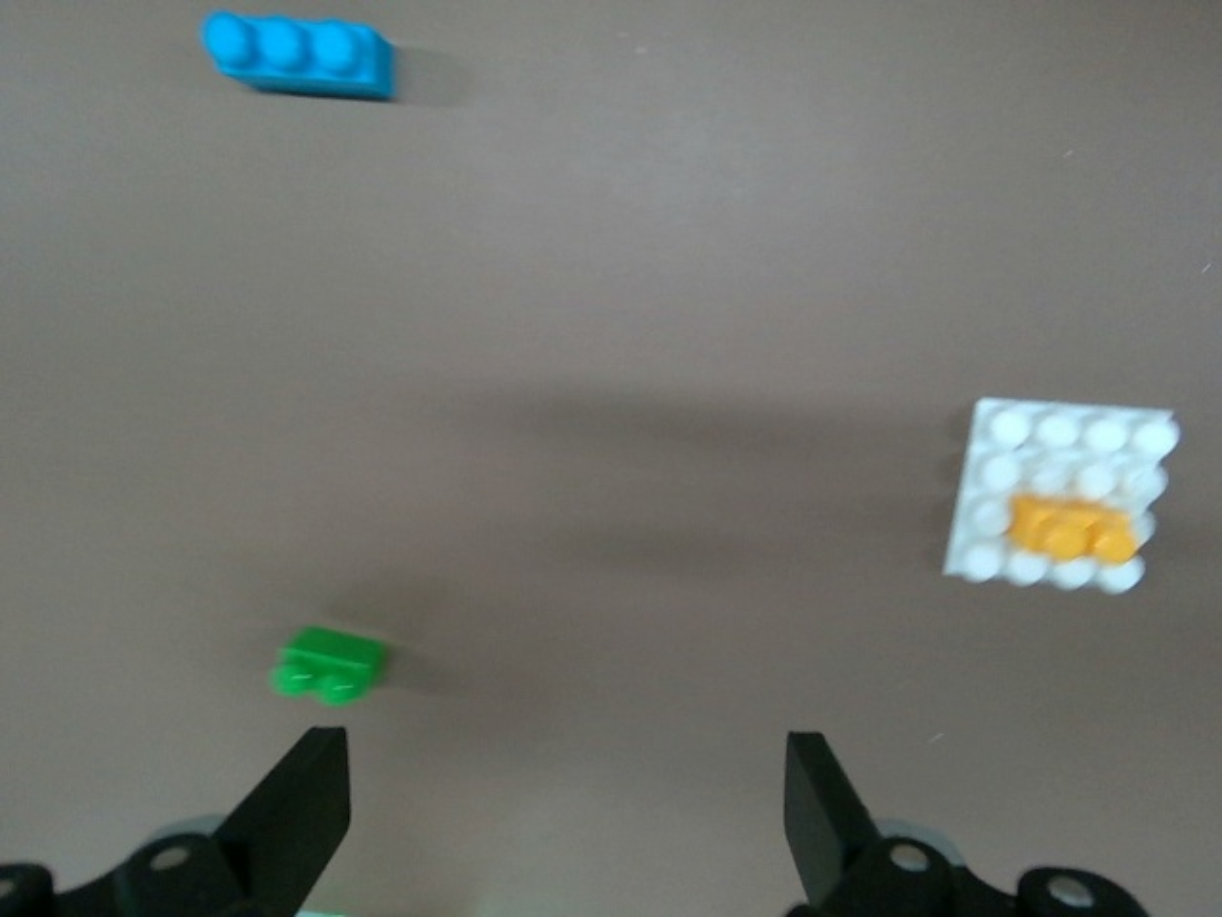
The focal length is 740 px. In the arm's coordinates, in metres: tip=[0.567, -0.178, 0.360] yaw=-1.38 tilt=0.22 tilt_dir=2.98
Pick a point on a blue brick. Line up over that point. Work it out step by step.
Blue brick: pixel (277, 52)
Spot straight below the gripper: (641, 404)
Offset right in the image ≈ -0.205 m
Offset up in the image ≈ 0.216 m
Image right, in the arm's axes = (cos(yaw), sin(yaw)) = (cos(-1.38), sin(-1.38)) = (0.190, -0.982)
Image up, in the arm's axes = (-sin(yaw), cos(yaw)) = (0.982, 0.190)
Move = offset right × image right + offset up × image up = -0.205 × (0.190, -0.982) + 0.216 × (0.982, 0.190) = (0.173, 0.242) m
Goal = tip + move = (0.567, -0.178) + (0.173, 0.242) = (0.740, 0.064) m
Distance to move = √(0.173² + 0.242²) = 0.297 m
Lined up to begin with (within 0.02 m)? 0.297 ≥ 0.02, so no
